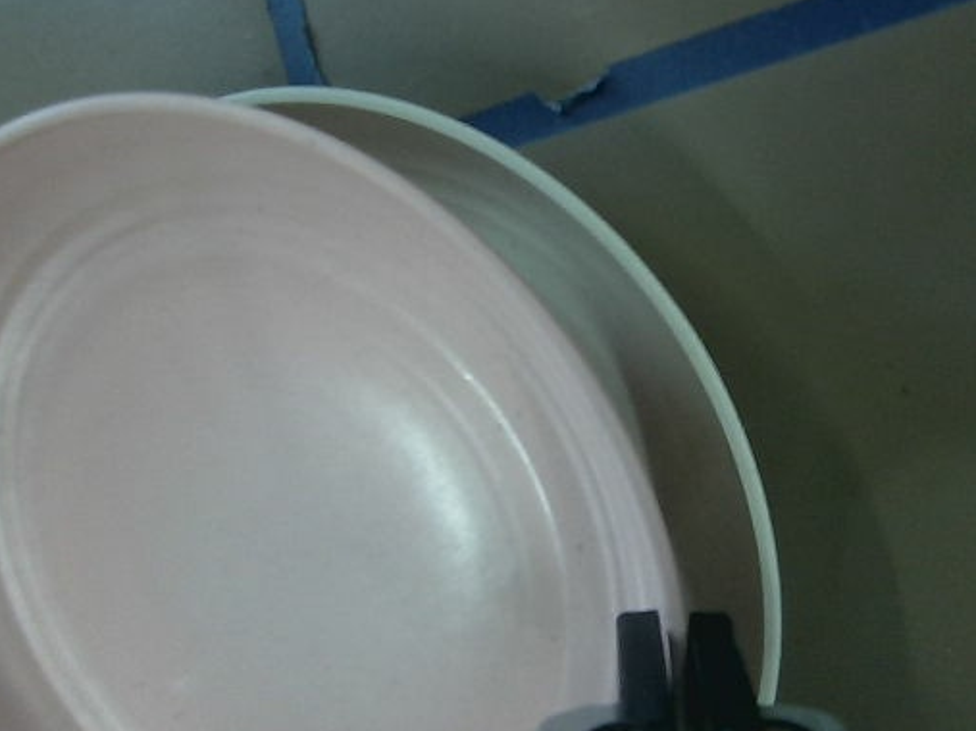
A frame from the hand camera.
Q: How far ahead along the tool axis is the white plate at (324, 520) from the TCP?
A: About 33 mm.
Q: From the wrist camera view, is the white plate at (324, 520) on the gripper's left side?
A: Yep.
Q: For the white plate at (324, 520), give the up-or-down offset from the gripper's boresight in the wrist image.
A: Up by 17 mm.
